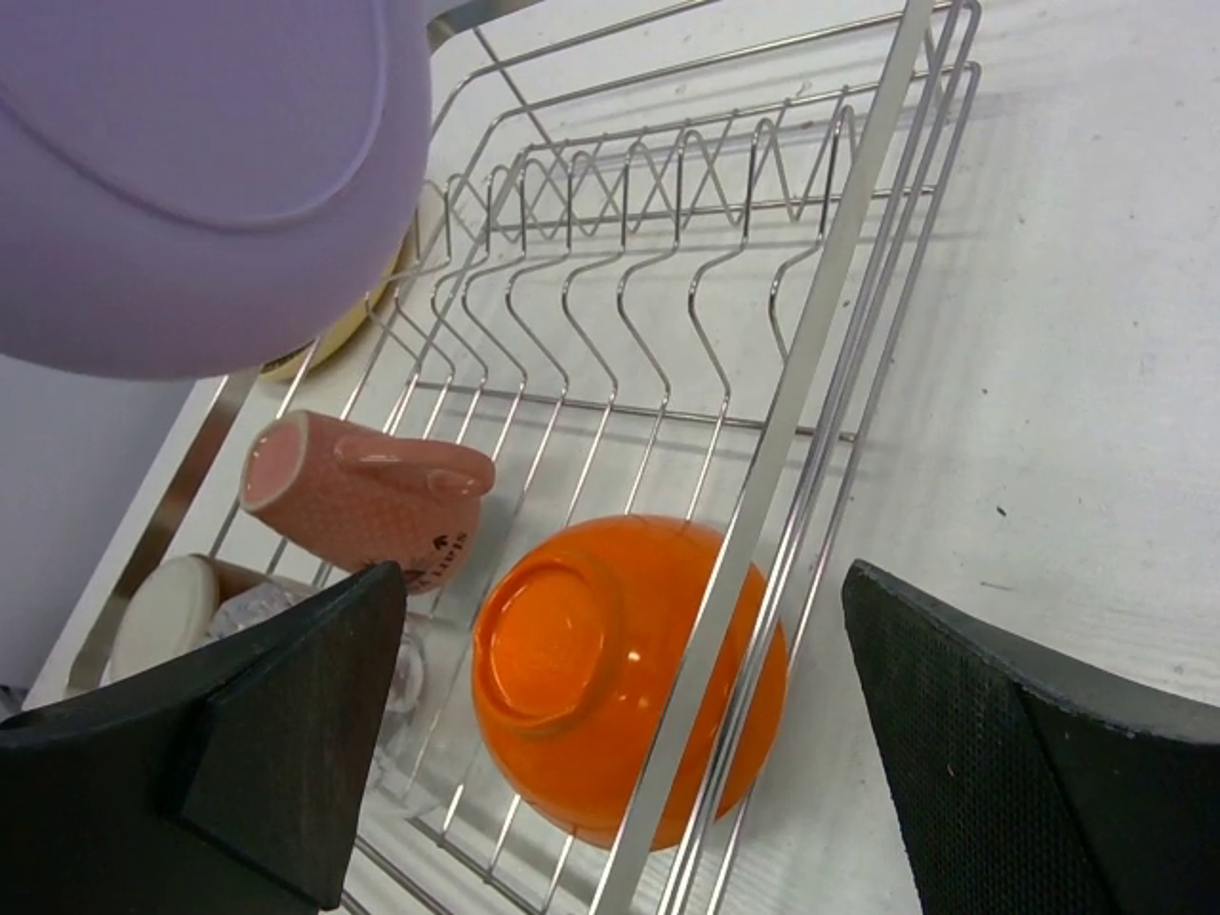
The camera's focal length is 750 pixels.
**Question:** To set a cup down as far from the pink mug as possible, which side of the image should it go on, right or left?
**Answer:** right

**Question:** If the camera pans right, does the pink mug leave the frame earlier or later than whatever is at the centre right now?
**Answer:** earlier

